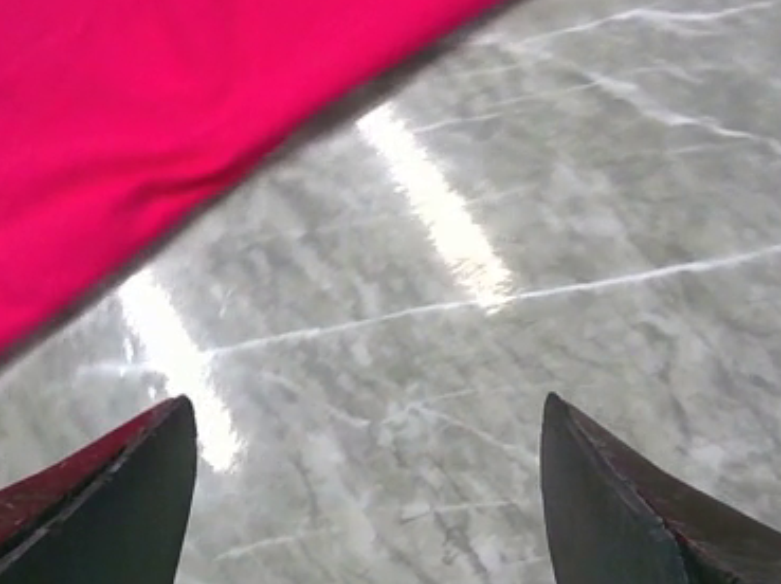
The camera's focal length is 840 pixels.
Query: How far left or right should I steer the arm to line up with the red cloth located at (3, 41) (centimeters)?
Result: That's 16.8 centimeters to the left.
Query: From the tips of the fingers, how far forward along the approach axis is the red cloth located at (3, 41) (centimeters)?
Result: 24.2 centimeters forward.
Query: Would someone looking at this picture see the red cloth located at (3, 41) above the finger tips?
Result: Yes.
